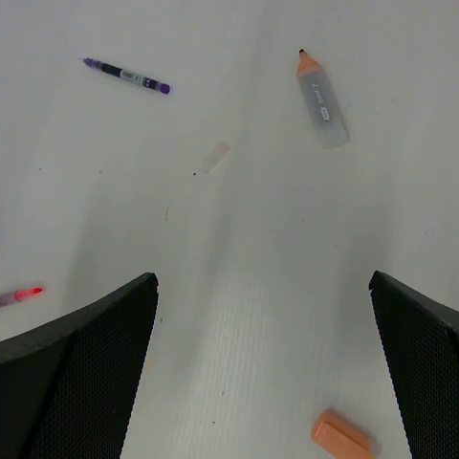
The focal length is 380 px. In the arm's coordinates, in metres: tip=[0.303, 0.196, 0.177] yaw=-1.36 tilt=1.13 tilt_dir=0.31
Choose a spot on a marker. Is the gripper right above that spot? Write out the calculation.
Marker: pixel (127, 76)
Spot straight below the gripper: (307, 305)
Offset right in the picture: about -0.178 m
Offset up in the picture: about 0.238 m
Picture right, in the arm's axes = (cos(yaw), sin(yaw)) = (cos(-1.36), sin(-1.36)) = (0.209, -0.978)
Picture up, in the arm's axes = (-sin(yaw), cos(yaw)) = (0.978, 0.209)
Move = offset right * picture right + offset up * picture up = -0.178 * (0.209, -0.978) + 0.238 * (0.978, 0.209) = (0.196, 0.224) m
Goal = tip + move = (0.303, 0.196) + (0.196, 0.224) = (0.499, 0.420) m
Length of the move = sqrt(0.196^2 + 0.224^2) = 0.298 m
Lined up (within 0.02 m)? 0.298 >= 0.02, so no
